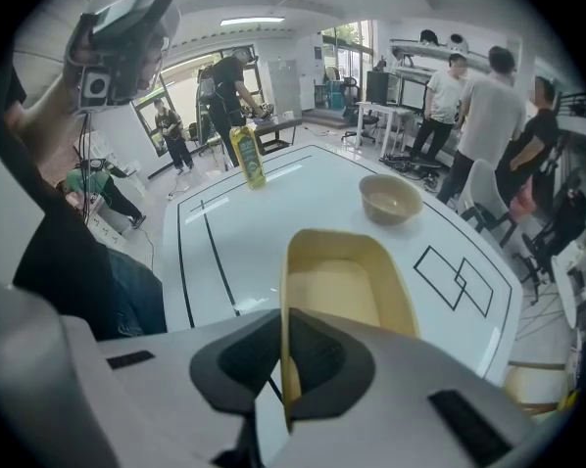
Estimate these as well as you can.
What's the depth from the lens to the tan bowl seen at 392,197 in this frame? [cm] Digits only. 26.4
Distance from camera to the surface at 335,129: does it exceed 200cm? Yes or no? yes
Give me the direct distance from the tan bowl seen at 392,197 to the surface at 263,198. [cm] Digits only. 27.7
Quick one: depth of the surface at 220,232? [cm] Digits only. 28.0
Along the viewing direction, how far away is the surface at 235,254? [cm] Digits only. 24.5
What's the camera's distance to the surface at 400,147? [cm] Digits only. 206.8
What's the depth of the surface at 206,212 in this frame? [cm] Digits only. 32.6
